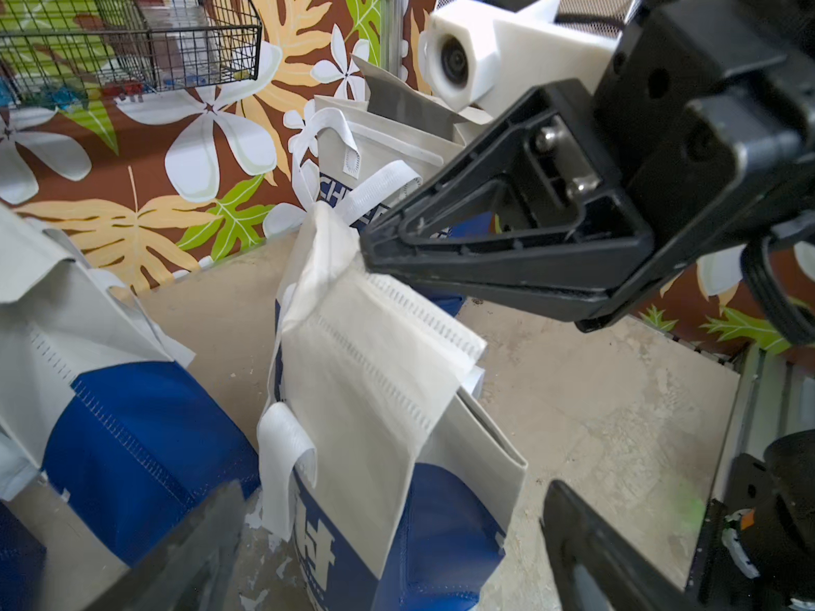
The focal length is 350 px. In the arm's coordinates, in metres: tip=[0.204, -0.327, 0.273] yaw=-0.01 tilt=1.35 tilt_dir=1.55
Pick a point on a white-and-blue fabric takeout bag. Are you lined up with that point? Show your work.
White-and-blue fabric takeout bag: pixel (376, 410)
Spot straight below the gripper: (393, 525)
Offset right in the picture ≈ -0.006 m
Offset up in the picture ≈ 0.020 m
Picture right, in the arm's axes = (cos(yaw), sin(yaw)) = (cos(-0.01), sin(-0.01)) = (1.000, -0.010)
Picture up, in the arm's axes = (-sin(yaw), cos(yaw)) = (0.010, 1.000)
Move = offset right * picture right + offset up * picture up = -0.006 * (1.000, -0.010) + 0.020 * (0.010, 1.000) = (-0.006, 0.020) m
New position = tip + move = (0.204, -0.327) + (-0.006, 0.020) = (0.198, -0.307) m
Length of the move = sqrt((-0.006)^2 + 0.020^2) = 0.021 m
Lined up (within 0.02 m)? 0.021 >= 0.02, so no
